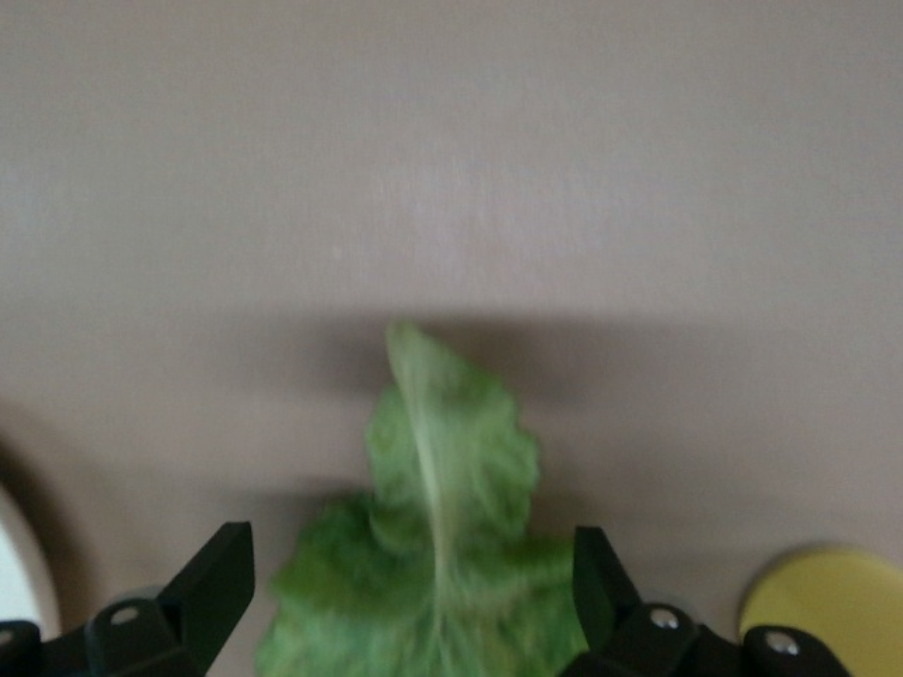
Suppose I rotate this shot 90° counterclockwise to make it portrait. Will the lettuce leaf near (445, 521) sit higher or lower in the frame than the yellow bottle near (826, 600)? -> Lower.
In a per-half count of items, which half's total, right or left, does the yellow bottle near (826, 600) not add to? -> Left.
